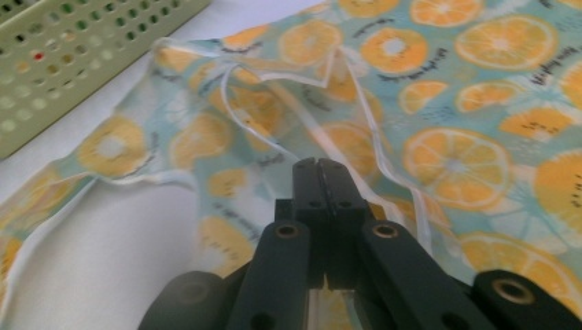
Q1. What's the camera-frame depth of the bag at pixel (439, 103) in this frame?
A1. Approx. 18.7 centimetres.

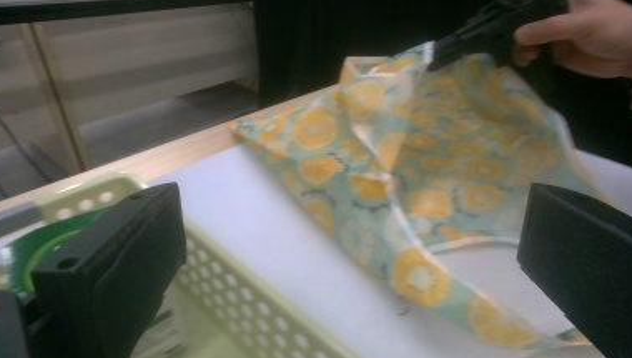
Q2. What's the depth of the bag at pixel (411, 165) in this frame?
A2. Approx. 45.9 centimetres.

